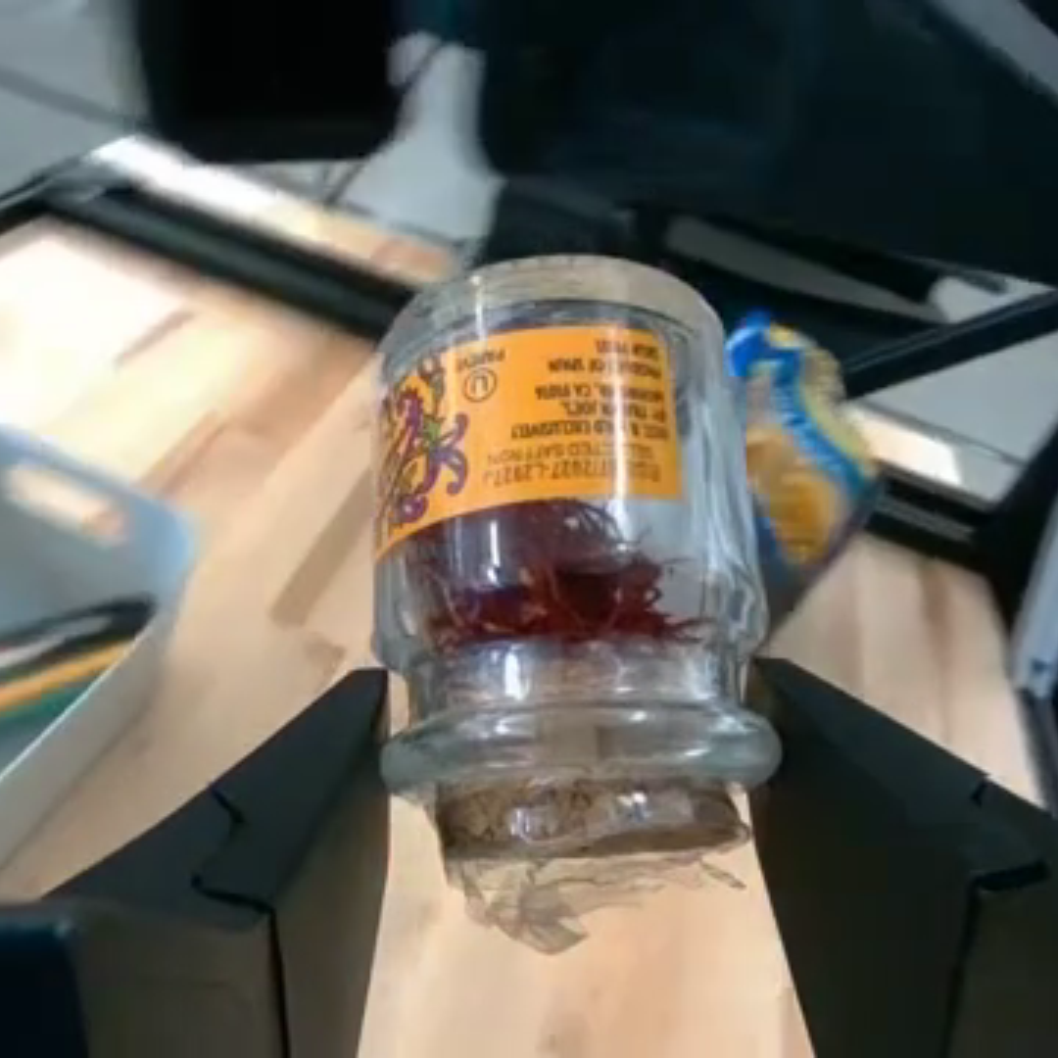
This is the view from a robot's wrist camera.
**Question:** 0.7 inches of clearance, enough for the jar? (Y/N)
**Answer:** N

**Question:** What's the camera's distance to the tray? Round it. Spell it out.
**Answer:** sixteen inches

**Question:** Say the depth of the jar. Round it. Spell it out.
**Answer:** three inches

